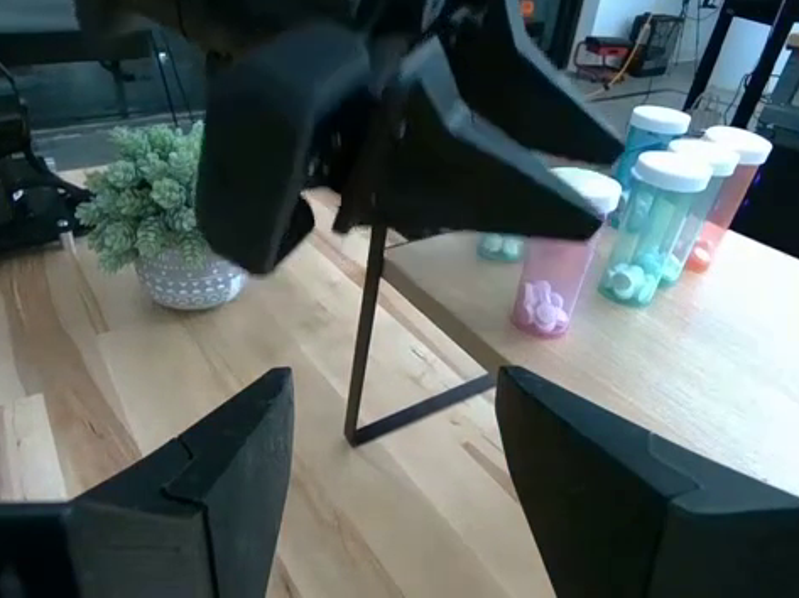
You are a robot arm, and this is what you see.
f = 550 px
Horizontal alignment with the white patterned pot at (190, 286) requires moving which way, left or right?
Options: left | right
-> left
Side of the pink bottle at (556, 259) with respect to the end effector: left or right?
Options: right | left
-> right
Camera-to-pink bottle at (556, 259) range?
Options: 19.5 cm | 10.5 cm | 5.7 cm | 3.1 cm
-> 19.5 cm
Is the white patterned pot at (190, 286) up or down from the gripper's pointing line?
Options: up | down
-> down
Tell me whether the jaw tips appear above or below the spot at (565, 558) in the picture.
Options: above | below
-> above
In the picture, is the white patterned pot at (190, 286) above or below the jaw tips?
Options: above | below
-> above
